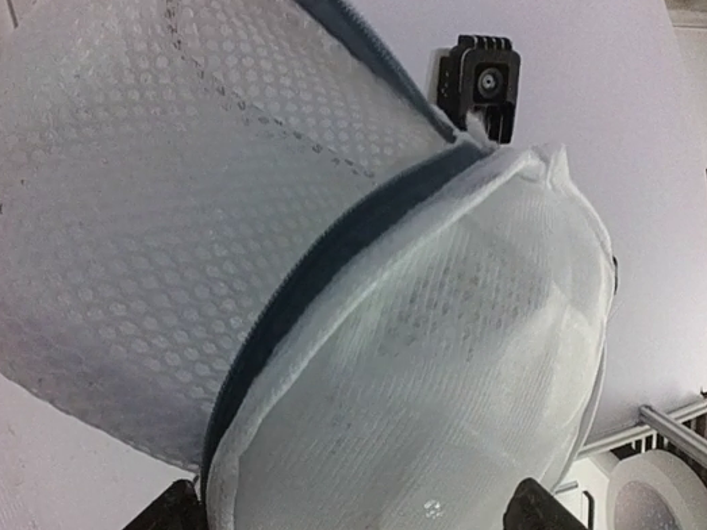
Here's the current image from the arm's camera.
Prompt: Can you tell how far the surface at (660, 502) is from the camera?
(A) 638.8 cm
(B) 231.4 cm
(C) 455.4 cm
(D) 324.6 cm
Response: B

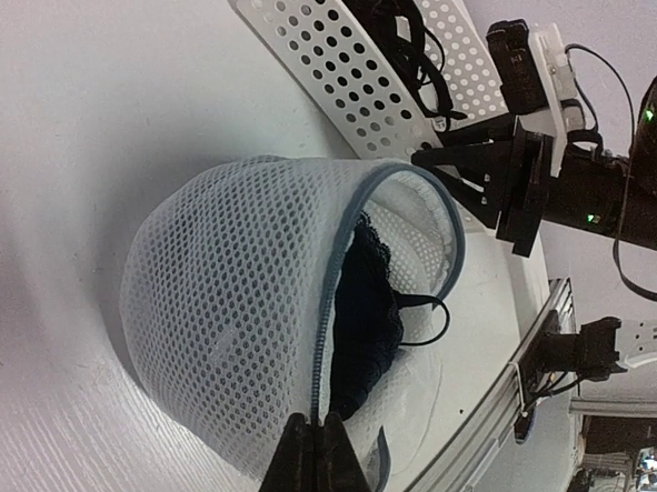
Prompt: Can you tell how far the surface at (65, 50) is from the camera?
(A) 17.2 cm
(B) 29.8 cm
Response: A

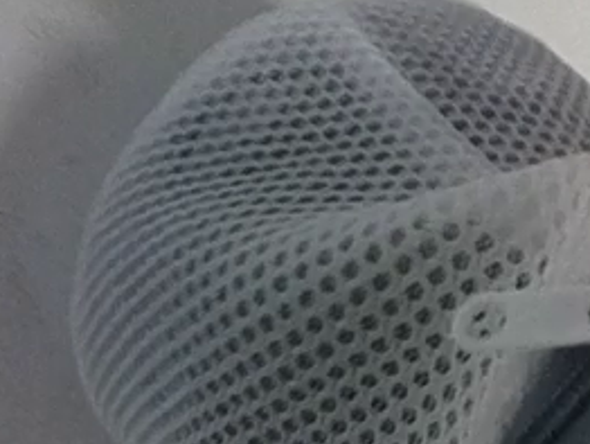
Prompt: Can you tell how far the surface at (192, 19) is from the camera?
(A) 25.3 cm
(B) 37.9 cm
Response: A

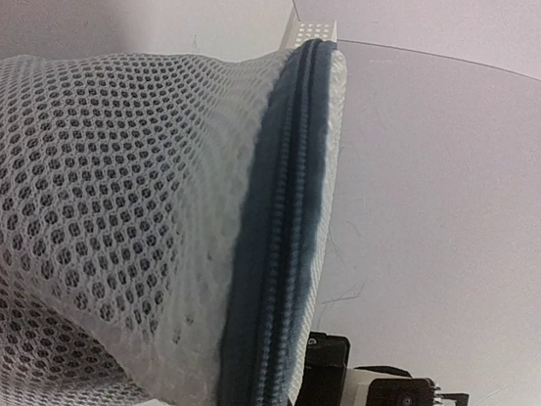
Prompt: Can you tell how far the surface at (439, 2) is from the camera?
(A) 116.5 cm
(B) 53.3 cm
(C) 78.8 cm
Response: B

